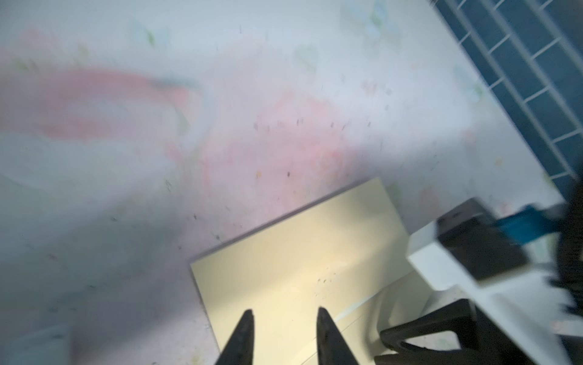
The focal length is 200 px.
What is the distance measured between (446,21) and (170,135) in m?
0.686

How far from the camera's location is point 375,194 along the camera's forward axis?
25.0 centimetres

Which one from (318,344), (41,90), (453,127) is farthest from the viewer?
(453,127)

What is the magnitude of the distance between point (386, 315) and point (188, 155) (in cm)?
24.9

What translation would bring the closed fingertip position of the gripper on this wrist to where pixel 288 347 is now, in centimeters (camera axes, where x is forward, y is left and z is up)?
(8.0, -0.5, -6.6)

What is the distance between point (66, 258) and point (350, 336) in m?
0.241

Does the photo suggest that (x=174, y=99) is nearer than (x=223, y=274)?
No

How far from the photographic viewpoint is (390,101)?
0.312 metres

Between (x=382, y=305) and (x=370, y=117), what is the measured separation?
226 mm

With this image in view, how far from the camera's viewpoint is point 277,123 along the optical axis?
23.9 cm

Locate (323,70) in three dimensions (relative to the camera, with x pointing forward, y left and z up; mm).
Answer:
(289, -57, 171)

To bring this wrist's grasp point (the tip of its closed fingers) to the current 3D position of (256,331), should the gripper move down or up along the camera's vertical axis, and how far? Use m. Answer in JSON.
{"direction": "down", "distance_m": 0.052}

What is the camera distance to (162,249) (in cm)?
16.9

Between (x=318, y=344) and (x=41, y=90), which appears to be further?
(x=41, y=90)

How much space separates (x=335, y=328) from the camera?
7.9 cm

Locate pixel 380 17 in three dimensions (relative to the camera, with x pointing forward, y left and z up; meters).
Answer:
(0.374, -0.177, 0.312)

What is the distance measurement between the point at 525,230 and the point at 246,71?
27.5cm

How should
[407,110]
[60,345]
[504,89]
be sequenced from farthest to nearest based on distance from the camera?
[504,89], [407,110], [60,345]

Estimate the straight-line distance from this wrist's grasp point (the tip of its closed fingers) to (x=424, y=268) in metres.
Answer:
0.093

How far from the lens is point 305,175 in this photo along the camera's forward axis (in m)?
0.229

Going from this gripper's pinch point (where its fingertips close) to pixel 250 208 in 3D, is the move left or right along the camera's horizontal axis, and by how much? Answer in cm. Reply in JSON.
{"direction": "left", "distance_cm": 3.1}

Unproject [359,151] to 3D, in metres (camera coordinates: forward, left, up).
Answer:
(0.264, -0.098, 0.058)

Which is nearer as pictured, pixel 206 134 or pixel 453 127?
pixel 206 134

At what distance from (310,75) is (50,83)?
269 millimetres

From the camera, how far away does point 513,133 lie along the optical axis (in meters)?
0.391

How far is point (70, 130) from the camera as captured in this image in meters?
0.176

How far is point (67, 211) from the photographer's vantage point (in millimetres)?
159
